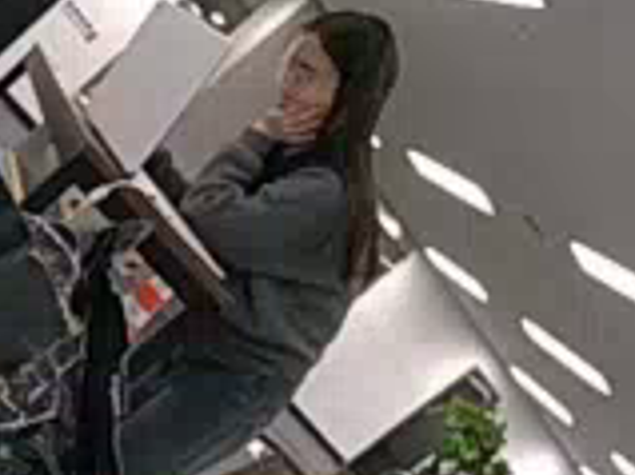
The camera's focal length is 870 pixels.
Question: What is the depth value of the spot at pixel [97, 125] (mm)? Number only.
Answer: 1405

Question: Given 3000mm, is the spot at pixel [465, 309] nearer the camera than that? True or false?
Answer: False

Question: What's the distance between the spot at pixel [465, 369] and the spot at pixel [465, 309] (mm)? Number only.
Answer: 536

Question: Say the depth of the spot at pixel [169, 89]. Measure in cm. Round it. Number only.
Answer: 132

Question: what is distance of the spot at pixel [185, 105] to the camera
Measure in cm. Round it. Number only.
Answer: 128

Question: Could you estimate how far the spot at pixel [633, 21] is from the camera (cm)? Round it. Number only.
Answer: 383

